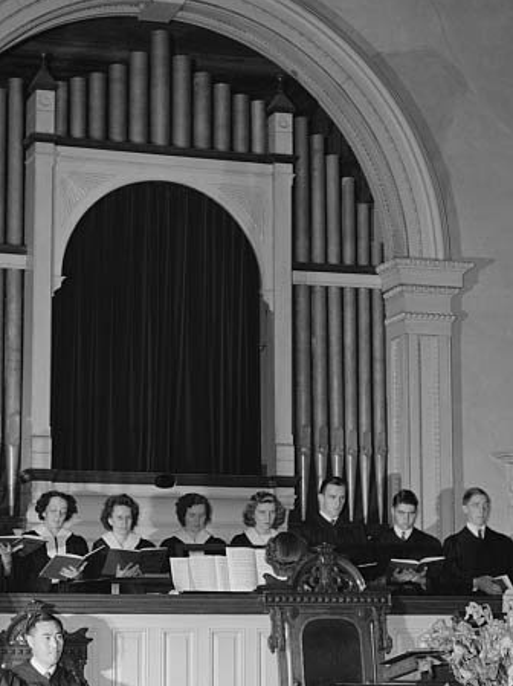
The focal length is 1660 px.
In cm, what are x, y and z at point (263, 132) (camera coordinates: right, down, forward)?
(5, -161, 1293)

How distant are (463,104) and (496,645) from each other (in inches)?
270

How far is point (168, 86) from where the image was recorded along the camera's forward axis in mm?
12869

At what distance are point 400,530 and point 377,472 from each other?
1.62 meters

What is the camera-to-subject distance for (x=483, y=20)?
12.7 meters

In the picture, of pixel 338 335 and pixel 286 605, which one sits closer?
pixel 286 605

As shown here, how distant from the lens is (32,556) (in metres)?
9.92

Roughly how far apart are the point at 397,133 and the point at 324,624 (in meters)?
5.04

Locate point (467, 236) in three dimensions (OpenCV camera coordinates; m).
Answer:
(1.56, -0.79, 12.48)

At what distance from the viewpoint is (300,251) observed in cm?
1286

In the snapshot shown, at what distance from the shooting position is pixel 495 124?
12.7 metres

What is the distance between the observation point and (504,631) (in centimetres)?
653

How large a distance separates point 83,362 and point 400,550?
9.51ft

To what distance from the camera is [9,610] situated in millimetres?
8173

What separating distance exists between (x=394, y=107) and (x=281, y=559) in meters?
4.60

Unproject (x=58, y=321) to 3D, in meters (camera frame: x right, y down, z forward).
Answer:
(-1.45, -0.16, 12.18)

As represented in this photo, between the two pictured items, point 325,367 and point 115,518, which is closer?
point 115,518

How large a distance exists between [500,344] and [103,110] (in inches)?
136

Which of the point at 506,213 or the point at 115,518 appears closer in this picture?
the point at 115,518

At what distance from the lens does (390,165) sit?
12434mm

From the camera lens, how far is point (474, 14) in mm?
12724
